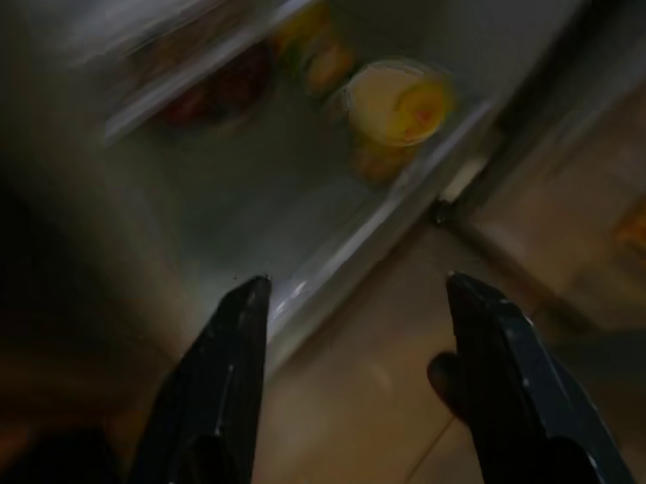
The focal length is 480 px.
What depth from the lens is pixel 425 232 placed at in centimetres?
86.0

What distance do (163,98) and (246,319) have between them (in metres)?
0.20

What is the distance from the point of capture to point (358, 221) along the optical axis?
1.605 ft

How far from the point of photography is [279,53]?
0.48 metres

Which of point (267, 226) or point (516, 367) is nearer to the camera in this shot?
point (516, 367)

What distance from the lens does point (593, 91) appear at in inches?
18.34

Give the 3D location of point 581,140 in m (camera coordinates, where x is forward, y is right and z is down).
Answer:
(0.510, 0.282, -0.111)

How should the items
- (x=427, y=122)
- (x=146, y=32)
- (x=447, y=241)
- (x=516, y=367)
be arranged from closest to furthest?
(x=516, y=367) → (x=146, y=32) → (x=427, y=122) → (x=447, y=241)

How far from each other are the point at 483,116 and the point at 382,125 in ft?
0.71

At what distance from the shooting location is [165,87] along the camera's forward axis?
252 mm

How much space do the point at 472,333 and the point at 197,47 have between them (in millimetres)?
217

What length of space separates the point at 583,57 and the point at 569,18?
0.137 ft

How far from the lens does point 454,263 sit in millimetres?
835

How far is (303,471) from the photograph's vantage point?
2.162 feet

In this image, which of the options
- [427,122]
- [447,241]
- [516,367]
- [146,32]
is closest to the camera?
[516,367]

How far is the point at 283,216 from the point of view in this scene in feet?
1.61

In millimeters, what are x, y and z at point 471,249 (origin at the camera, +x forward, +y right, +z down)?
(838, 263, 13)

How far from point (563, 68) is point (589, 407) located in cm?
51.8

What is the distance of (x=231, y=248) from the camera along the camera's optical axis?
47.1 centimetres

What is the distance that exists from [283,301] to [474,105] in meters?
0.34

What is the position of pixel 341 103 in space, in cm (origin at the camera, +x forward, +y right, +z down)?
(47.7, 1.8, -14.0)

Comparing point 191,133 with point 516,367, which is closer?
point 516,367

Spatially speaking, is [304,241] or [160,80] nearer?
[160,80]
